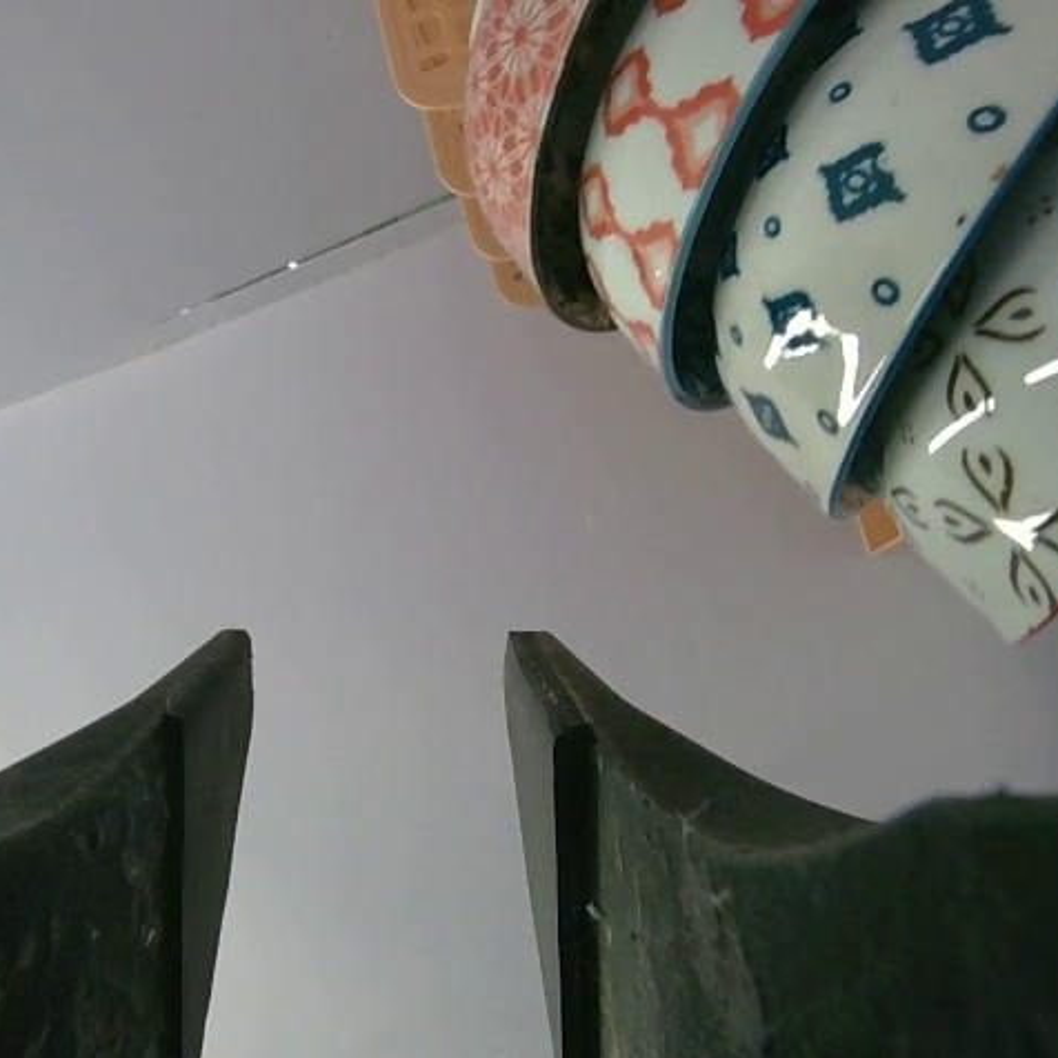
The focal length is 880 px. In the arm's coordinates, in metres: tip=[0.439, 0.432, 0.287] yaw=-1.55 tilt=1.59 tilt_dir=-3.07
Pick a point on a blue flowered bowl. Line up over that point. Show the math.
Blue flowered bowl: pixel (907, 134)
Spot straight below the gripper: (1054, 507)
Gap right in the picture ≈ -0.032 m
Gap up in the picture ≈ -0.046 m (as if seen from straight overhead; perspective puts the point's pixel above the landing spot)
Picture right, in the arm's axes = (cos(yaw), sin(yaw)) = (cos(-1.55), sin(-1.55)) = (0.021, -1.000)
Picture up, in the arm's axes = (-sin(yaw), cos(yaw)) = (1.000, 0.021)
Move = gap right · picture right + gap up · picture up = -0.032 · (0.021, -1.000) + (-0.046) · (1.000, 0.021) = (-0.047, 0.031) m
Goal = tip + move = (0.439, 0.432) + (-0.047, 0.031) = (0.392, 0.463) m
Length of the move = √((-0.047)² + 0.031²) = 0.056 m
Lined up already (within 0.02 m)? 0.056 ≥ 0.02, so no
